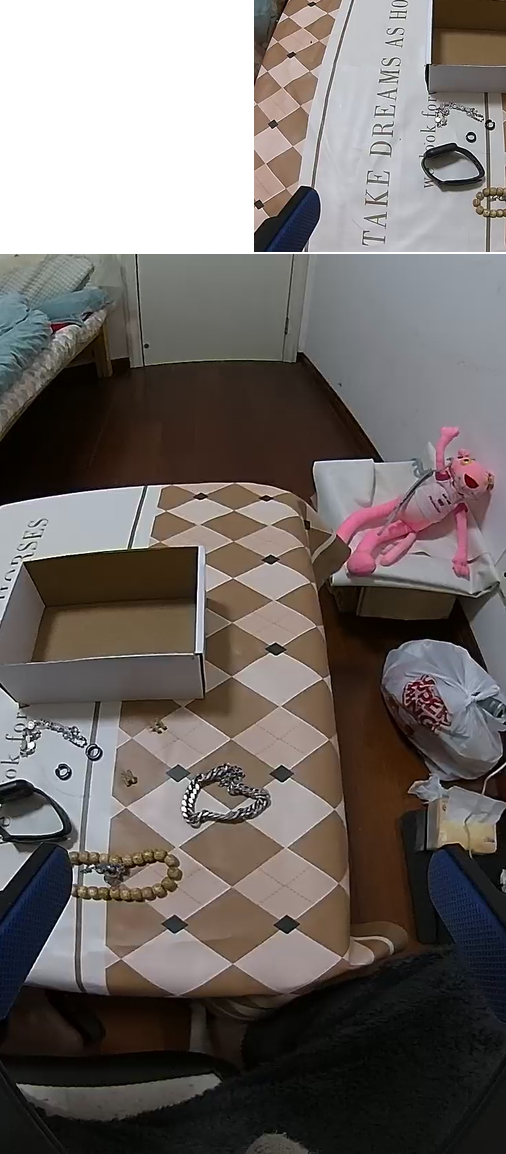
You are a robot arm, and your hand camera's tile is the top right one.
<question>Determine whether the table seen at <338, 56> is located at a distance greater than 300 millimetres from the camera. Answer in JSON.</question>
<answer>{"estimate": true}</answer>
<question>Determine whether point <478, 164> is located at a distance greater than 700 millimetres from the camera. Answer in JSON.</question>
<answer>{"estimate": false}</answer>
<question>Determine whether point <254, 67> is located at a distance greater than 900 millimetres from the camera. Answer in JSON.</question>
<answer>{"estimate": false}</answer>
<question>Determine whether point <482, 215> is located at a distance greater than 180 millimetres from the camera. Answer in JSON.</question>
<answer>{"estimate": true}</answer>
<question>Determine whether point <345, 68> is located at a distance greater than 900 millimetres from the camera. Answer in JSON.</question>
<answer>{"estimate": false}</answer>
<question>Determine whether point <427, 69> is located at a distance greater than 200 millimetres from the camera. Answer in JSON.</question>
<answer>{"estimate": true}</answer>
